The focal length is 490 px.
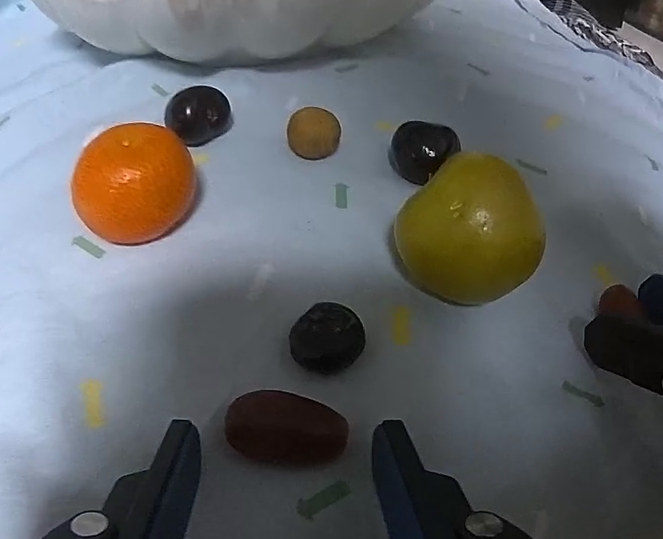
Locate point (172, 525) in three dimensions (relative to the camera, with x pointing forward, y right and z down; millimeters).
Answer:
(81, -30, 49)

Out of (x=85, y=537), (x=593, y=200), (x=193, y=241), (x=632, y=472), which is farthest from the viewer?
(x=593, y=200)

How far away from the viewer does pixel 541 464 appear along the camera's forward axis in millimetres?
126

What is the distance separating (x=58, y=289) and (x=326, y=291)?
91 mm

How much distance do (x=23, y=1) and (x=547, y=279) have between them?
1.447 feet

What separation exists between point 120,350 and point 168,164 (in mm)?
64

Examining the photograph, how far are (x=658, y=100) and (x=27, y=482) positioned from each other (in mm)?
419

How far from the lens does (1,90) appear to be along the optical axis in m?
0.24

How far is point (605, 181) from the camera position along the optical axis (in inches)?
8.66

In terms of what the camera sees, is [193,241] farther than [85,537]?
Yes

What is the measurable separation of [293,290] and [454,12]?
0.32 metres

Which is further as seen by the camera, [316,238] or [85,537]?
[316,238]

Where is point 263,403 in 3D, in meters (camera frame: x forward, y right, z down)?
(0.120, -0.017, 0.034)

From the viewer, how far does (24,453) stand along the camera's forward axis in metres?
0.11

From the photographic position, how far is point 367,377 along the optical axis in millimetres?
140

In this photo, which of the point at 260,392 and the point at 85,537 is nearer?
the point at 85,537

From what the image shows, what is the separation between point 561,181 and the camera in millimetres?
214

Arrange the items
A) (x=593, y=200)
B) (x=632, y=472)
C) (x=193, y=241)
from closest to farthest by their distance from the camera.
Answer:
(x=632, y=472)
(x=193, y=241)
(x=593, y=200)

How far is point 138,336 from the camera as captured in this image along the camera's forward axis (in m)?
0.14

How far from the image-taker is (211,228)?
17.4 cm

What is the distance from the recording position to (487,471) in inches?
4.88

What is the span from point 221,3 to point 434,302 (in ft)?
0.51

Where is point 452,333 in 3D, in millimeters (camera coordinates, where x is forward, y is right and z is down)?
(153, 39, 20)
